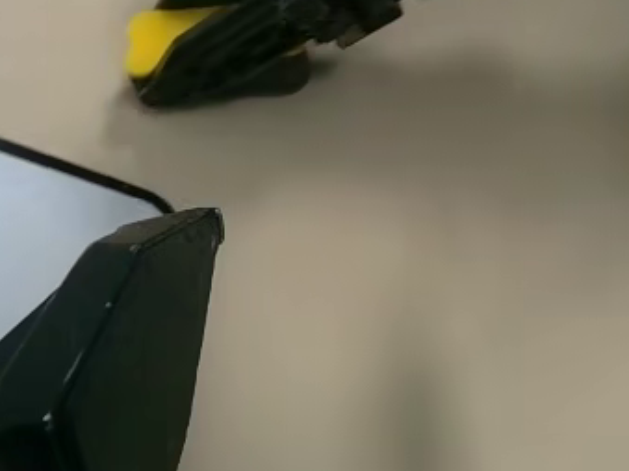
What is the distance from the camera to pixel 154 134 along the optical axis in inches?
11.43

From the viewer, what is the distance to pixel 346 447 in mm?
195

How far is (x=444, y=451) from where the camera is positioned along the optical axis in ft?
0.621

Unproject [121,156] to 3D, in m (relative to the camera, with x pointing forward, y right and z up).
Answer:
(0.285, -0.072, 0.030)

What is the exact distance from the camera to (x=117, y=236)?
0.280 feet

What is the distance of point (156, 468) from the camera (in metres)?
0.081

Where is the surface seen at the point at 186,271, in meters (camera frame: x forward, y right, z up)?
(0.092, -0.015, -0.004)

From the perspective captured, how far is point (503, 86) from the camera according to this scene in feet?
0.890

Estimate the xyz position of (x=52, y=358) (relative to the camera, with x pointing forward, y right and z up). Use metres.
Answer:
(0.066, -0.022, -0.010)

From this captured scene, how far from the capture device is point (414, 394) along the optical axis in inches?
7.90

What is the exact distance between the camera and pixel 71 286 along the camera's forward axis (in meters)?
0.074

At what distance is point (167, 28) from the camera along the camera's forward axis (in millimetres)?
287

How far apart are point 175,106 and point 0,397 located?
244mm
